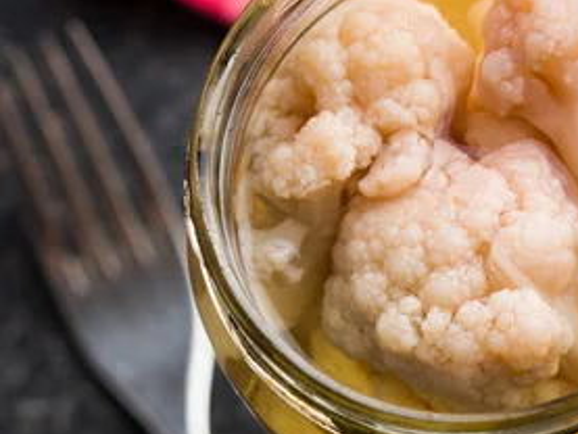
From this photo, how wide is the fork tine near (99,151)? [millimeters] 3 mm
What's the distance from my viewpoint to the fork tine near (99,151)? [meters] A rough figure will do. 0.46 m
